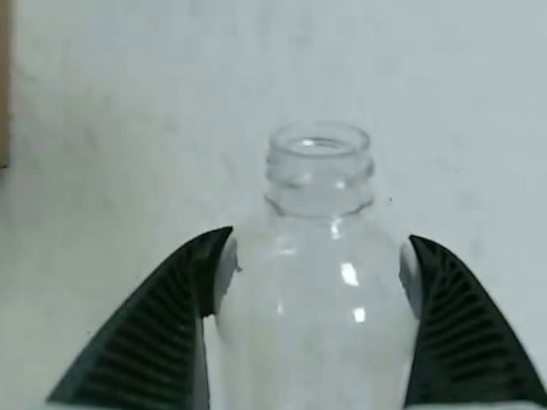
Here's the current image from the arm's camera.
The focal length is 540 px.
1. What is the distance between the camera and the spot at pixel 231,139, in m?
approx. 0.275 m
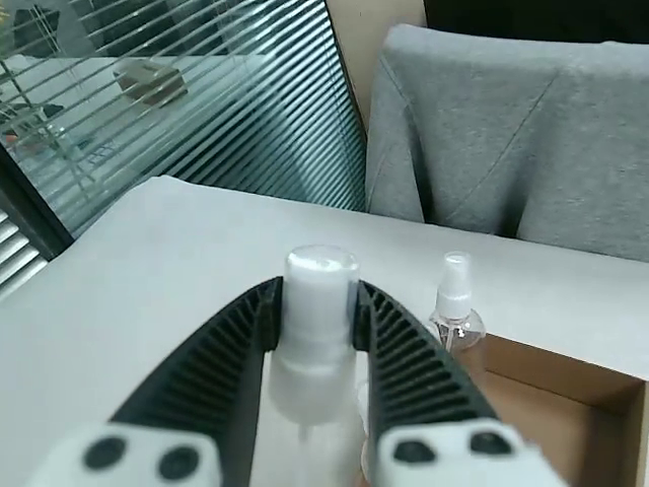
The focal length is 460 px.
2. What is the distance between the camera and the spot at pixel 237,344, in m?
approx. 0.108 m
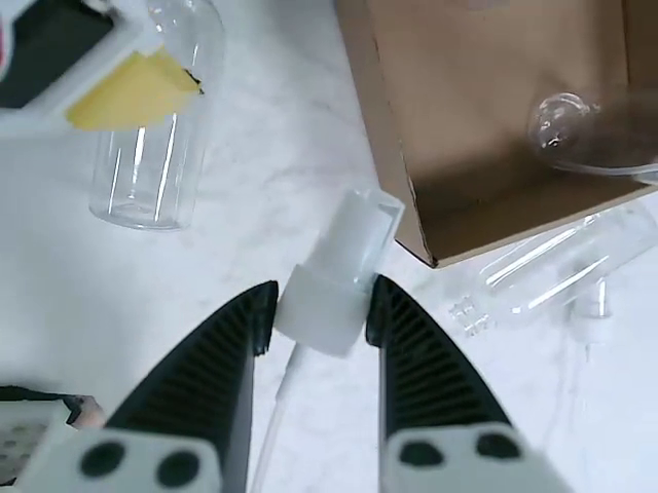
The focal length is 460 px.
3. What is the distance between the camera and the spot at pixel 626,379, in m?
approx. 0.328 m
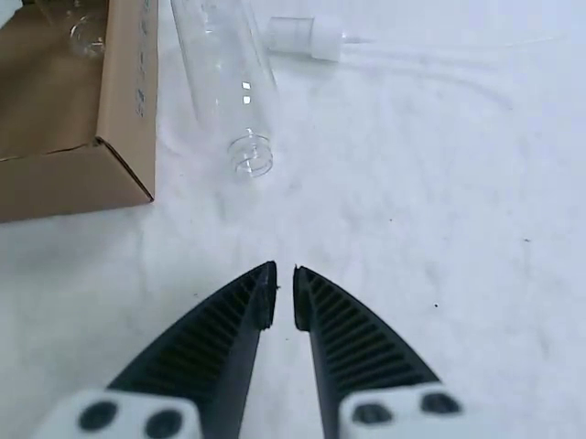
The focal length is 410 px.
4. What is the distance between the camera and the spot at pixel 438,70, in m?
approx. 0.290 m
